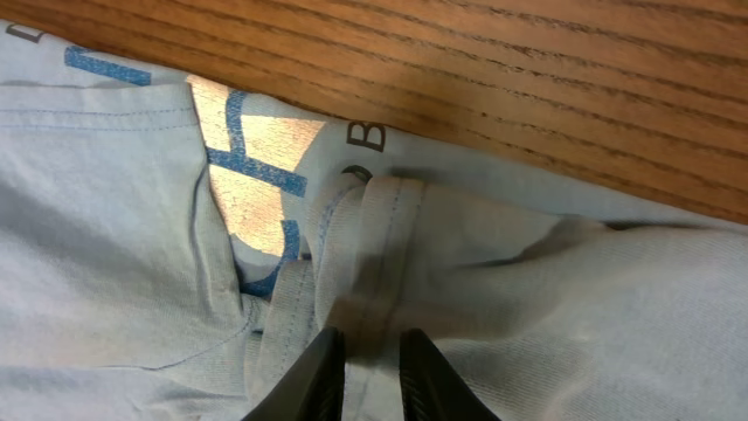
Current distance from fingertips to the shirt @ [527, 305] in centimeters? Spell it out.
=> Five centimetres.
